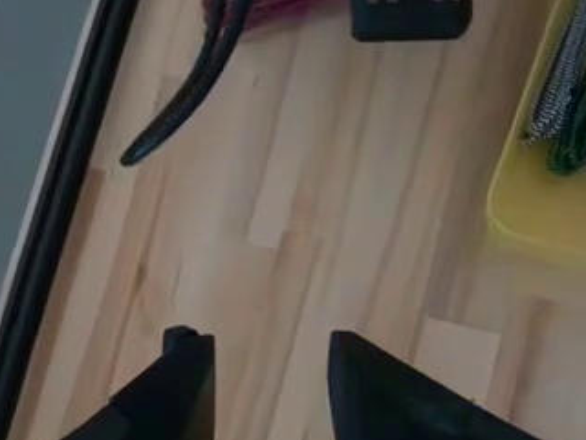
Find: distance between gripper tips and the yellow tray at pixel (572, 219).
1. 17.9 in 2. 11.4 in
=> 2. 11.4 in
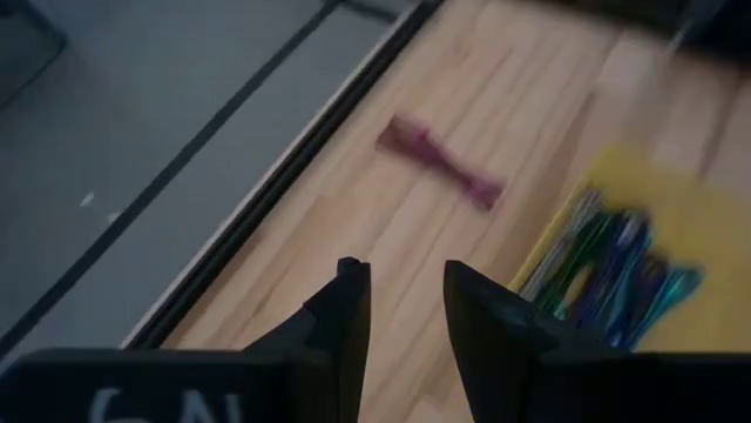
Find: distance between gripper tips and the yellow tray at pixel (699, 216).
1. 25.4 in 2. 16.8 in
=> 2. 16.8 in
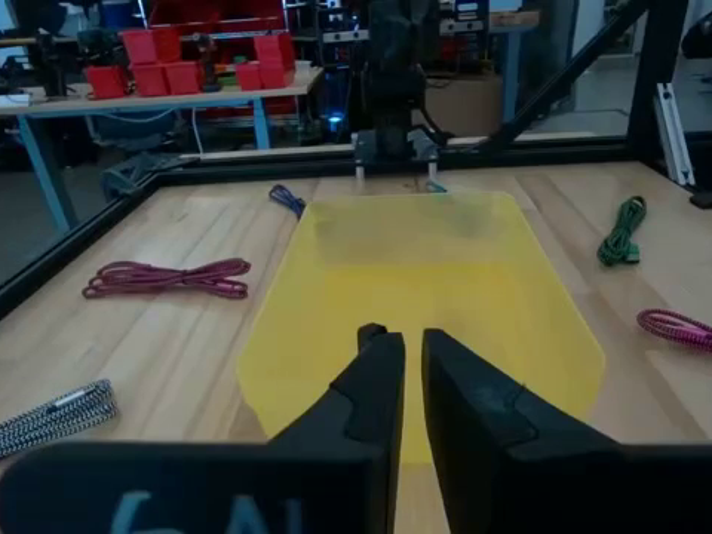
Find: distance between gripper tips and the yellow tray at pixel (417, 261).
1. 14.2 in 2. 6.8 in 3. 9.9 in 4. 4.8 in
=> 1. 14.2 in
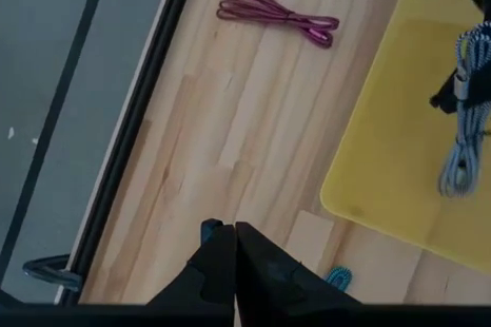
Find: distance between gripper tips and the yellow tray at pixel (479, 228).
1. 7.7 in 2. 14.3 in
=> 2. 14.3 in
